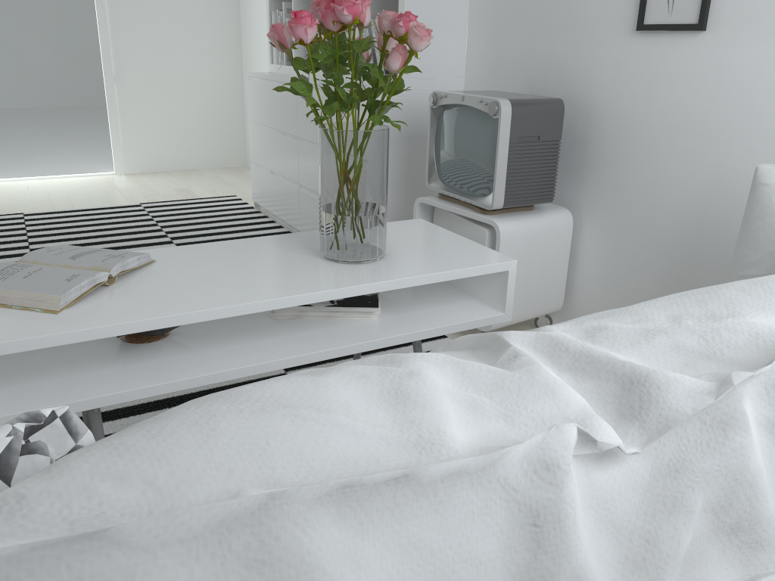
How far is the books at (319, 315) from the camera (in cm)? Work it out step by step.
Edge pixels: (270, 314), (380, 314)
Real size ≈ 27.8 cm
Size in pixels = 380 − 270 = 110 px
Focal length ≈ 670 px
Depth = focal length × real size / size in pixels = 670 × 27.8 / 110 = 169.3 cm
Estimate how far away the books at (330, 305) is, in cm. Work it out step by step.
Edge pixels: (273, 311), (378, 296)
Real size ≈ 26.5 cm
Size in pixels = √((378 − 273)² + (311 − 296)²) = 106 px
Depth = focal length × real size / size in pixels = 670 × 26.5 / 106 = 167.5 cm
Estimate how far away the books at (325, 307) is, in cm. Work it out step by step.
Edge pixels: (273, 310), (379, 310)
Real size ≈ 26.6 cm
Size in pixels = 379 − 273 = 106 px
Depth = focal length × real size / size in pixels = 670 × 26.6 / 106 = 168.1 cm
